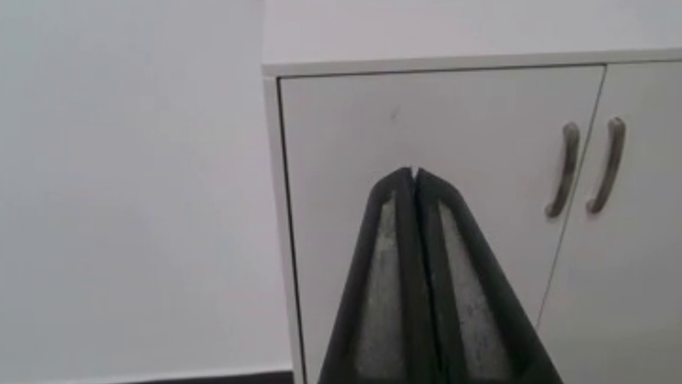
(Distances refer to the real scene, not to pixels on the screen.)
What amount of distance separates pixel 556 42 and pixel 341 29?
16.2cm

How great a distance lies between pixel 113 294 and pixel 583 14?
76.8 cm

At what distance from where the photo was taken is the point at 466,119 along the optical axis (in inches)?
18.84

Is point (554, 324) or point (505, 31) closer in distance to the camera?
point (505, 31)

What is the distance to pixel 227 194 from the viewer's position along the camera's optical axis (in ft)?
2.815

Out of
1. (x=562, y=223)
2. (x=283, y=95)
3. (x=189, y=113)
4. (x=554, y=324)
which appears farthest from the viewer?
(x=189, y=113)

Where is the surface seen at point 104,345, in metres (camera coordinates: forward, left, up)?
(1.024, 0.385, -0.252)

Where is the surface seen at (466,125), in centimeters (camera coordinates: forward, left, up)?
(48.2, -9.8, 5.2)

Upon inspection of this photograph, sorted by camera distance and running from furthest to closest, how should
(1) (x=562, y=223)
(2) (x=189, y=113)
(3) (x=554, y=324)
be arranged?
(2) (x=189, y=113)
(3) (x=554, y=324)
(1) (x=562, y=223)

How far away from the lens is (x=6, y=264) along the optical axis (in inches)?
35.65

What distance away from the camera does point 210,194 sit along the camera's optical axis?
0.856 meters

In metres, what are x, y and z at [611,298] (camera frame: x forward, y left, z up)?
(0.628, -0.280, -0.110)

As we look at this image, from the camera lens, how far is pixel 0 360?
1.027 m

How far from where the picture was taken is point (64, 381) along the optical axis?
106.9 centimetres

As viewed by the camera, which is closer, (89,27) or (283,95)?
(283,95)

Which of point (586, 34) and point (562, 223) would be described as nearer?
point (586, 34)

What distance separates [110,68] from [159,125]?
8.7cm

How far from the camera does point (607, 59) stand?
460 millimetres

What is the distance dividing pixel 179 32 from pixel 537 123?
43.2 centimetres

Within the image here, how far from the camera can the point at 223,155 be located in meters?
0.822

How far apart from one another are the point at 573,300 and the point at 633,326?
9.4 centimetres

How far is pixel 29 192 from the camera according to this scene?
837 mm

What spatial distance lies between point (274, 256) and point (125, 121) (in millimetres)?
290
